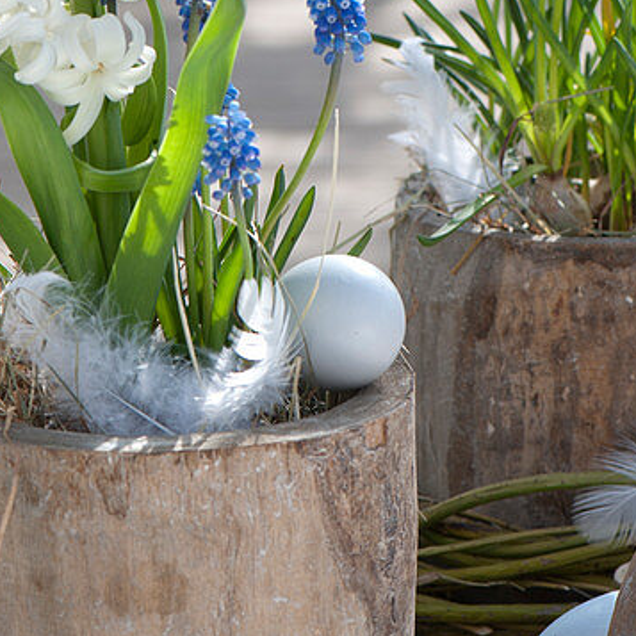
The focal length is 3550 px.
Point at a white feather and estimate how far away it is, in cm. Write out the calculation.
Location: (146, 367)
Opposite edges: (4, 337), (291, 380)
Span in the image = √((291 - 4)² + (380 - 337)²) = 290 px
True span ≈ 7.6 cm
Distance from the camera = focal length × true span / span in the image = 3550 × 7.6 / 290 = 93.0 cm
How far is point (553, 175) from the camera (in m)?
1.11
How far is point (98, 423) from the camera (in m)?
0.92
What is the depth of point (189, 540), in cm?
89.8
